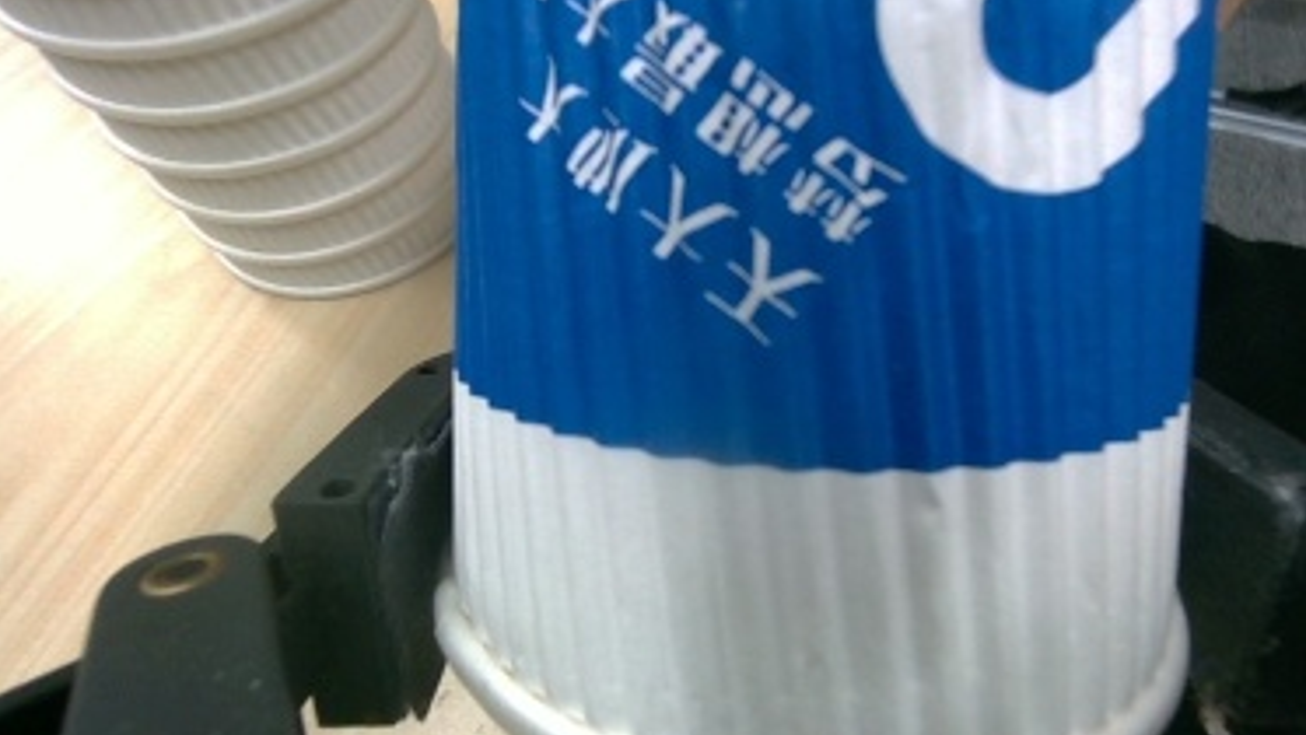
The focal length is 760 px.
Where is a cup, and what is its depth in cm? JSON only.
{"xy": [810, 355], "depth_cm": 5.0}
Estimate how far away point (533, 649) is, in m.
0.062
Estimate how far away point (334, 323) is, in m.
0.197
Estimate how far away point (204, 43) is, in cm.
13.7
